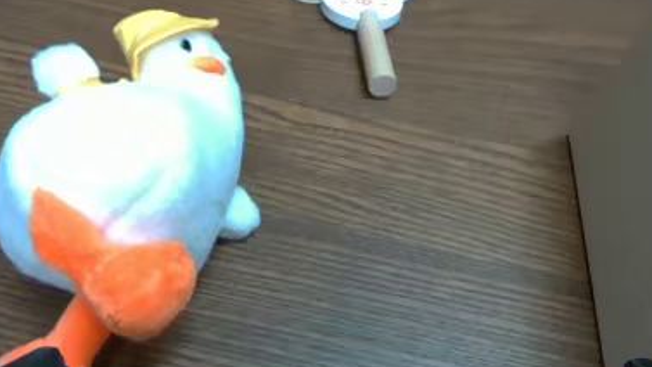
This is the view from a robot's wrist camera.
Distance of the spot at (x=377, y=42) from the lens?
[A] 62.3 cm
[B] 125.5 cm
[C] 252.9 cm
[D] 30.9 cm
[D]
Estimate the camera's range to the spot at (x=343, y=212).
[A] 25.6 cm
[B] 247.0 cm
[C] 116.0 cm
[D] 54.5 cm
[A]
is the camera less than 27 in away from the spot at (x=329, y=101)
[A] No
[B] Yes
[B]
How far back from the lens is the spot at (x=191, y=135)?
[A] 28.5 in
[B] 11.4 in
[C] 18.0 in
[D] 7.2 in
[D]
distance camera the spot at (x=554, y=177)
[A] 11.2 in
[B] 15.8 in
[A]
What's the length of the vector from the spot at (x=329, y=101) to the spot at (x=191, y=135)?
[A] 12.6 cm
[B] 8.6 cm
[A]
